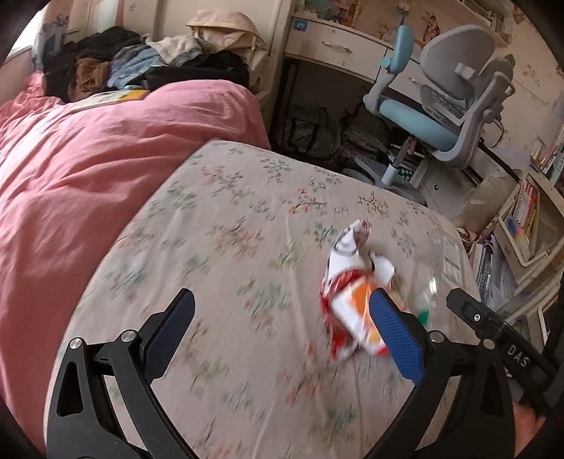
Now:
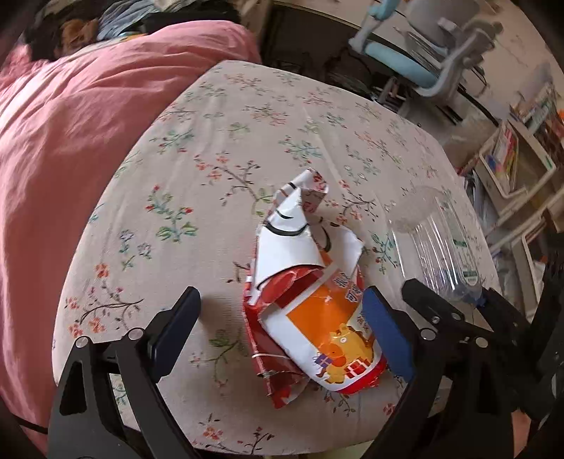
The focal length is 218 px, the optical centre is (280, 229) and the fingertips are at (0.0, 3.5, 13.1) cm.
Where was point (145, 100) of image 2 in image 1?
[106, 214]
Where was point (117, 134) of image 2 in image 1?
[77, 259]
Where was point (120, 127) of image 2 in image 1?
[80, 250]
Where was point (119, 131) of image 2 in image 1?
[80, 255]
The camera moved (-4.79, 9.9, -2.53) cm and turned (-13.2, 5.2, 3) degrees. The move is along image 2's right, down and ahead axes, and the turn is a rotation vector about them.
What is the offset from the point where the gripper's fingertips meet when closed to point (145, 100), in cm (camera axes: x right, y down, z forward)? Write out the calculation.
Match in image 1: (106, 214)
Lens distortion: too large to triangulate
Depth by eye: about 17.4 cm
Right of the camera: about -14.9 cm
Down from the camera: about -14.2 cm
Offset = (right, down, depth) - fingertips = (-14.9, -14.2, 17.4) - (0.0, 3.5, 13.1) = (-14.9, -17.7, 4.3) cm
Would the fingertips close on that exact spot? no
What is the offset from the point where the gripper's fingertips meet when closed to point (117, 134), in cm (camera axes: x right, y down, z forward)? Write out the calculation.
Match in image 1: (77, 259)
Lens distortion: too large to triangulate
Depth by eye: about 14.6 cm
Right of the camera: about -15.3 cm
Down from the camera: about -8.9 cm
Offset = (right, down, depth) - fingertips = (-15.3, -8.9, 14.6) - (0.0, 3.5, 13.1) = (-15.3, -12.4, 1.5) cm
Would the fingertips close on that exact spot? no
